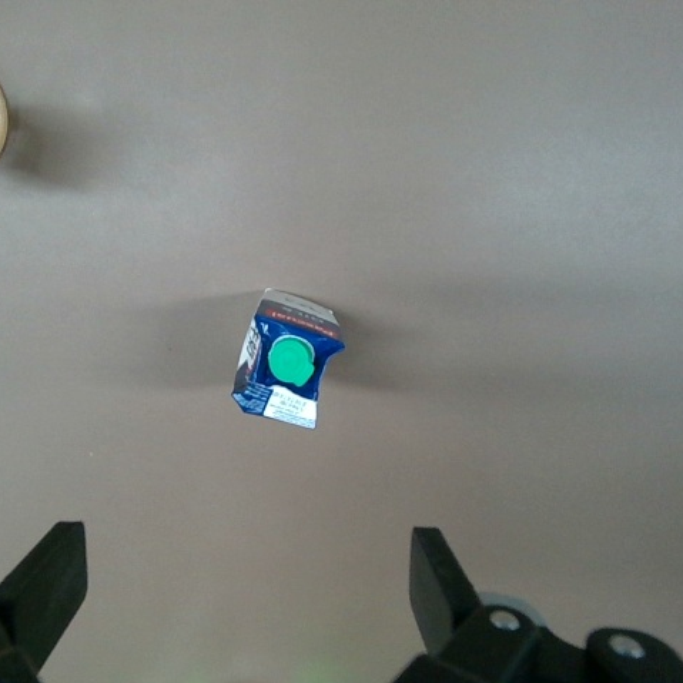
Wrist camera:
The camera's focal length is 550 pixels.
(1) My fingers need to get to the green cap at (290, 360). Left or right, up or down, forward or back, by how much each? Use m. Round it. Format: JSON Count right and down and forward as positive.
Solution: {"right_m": 0.01, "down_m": -0.03, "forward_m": 0.24}
